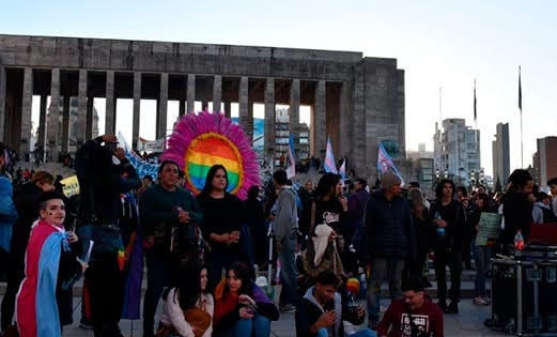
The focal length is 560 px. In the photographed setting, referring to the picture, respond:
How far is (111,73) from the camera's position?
35275 mm

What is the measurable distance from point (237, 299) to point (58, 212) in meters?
1.74

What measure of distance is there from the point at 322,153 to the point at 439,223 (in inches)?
1132

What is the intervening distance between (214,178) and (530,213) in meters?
4.29

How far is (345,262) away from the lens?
6.51m

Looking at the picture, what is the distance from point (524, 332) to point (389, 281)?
146 centimetres

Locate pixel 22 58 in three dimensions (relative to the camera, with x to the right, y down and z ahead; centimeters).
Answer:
(-1602, -693, 3401)

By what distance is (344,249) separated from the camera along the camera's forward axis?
262 inches

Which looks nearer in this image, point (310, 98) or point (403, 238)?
point (403, 238)

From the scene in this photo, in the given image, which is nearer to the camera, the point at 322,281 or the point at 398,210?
the point at 322,281

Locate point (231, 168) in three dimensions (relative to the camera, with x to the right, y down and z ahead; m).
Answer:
(-0.50, 0.00, 5.92)

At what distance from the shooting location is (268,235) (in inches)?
326

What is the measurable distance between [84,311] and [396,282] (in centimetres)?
340

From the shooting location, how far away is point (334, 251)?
578 centimetres

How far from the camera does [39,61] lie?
34.3 metres

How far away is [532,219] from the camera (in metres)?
7.41

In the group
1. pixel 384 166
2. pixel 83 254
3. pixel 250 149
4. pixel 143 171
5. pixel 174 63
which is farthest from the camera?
pixel 174 63

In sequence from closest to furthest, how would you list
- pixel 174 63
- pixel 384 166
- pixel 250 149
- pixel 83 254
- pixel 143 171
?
pixel 83 254, pixel 250 149, pixel 143 171, pixel 384 166, pixel 174 63

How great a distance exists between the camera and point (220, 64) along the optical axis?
36.7 metres

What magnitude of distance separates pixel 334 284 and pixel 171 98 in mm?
38727

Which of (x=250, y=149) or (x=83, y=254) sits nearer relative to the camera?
(x=83, y=254)

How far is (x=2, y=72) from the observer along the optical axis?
34.1 metres

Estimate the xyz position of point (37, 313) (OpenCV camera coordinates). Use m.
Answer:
(-1.61, 0.98, 3.60)
